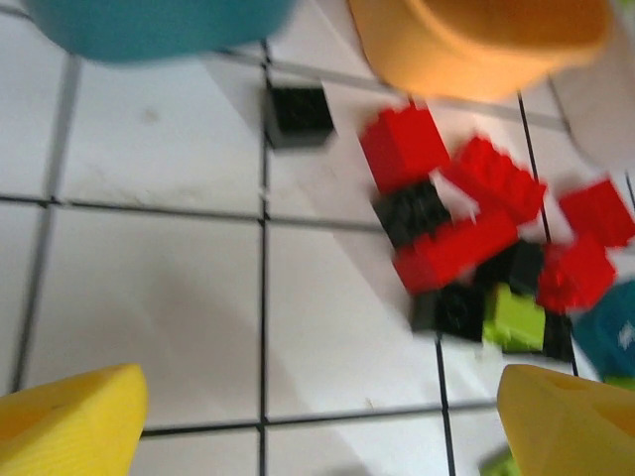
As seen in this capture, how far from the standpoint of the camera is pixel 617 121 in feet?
0.885

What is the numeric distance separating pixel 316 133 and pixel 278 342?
0.109 m

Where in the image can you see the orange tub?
[477, 40]

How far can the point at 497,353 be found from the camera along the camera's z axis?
23.1 cm

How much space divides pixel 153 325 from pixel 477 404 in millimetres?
177

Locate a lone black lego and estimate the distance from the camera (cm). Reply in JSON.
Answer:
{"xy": [299, 112], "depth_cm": 20.6}

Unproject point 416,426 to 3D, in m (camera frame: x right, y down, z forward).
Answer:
(0.052, 0.097, 0.202)

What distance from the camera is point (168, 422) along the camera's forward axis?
0.551 feet

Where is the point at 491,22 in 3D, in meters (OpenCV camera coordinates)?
(0.141, -0.175, 0.311)

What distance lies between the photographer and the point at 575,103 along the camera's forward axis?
0.296 meters

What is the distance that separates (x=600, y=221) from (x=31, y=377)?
32.9 cm

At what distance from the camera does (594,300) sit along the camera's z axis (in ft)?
0.817

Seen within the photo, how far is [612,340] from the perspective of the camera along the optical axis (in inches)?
9.18

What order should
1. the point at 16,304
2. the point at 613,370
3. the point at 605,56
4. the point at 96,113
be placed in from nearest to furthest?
the point at 16,304 → the point at 96,113 → the point at 613,370 → the point at 605,56

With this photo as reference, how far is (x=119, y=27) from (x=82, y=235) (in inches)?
3.67

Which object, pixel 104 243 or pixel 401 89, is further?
pixel 401 89

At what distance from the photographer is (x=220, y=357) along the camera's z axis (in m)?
0.182

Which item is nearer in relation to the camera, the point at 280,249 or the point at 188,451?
the point at 188,451

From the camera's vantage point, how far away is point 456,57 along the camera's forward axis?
8.34 inches
